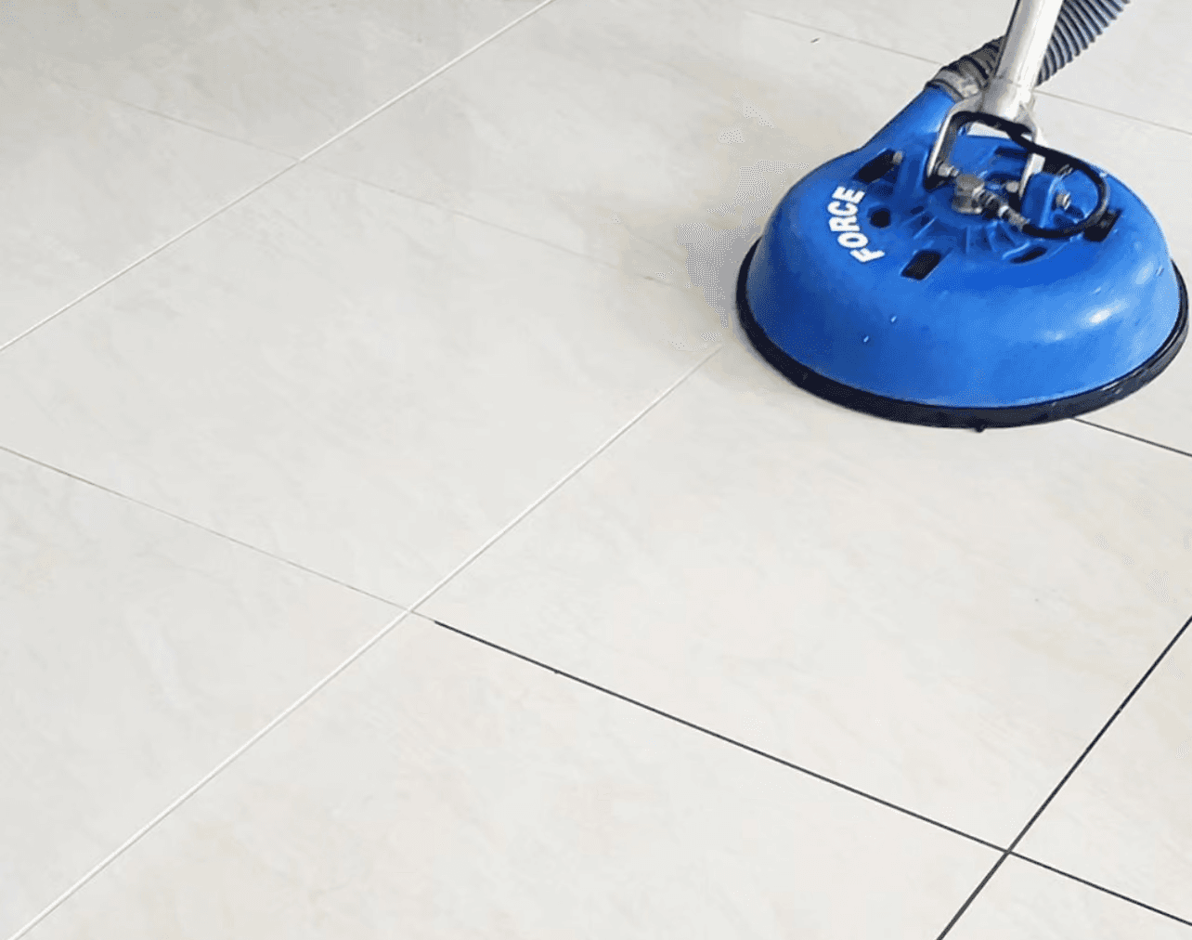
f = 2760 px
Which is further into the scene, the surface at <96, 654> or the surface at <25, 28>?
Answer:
surface at <25, 28>
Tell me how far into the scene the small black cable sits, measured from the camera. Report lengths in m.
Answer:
2.30
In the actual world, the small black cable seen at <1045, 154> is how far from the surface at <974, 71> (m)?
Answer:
0.16
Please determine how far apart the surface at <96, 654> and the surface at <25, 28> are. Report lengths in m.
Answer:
1.07
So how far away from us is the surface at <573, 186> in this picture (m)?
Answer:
2.63
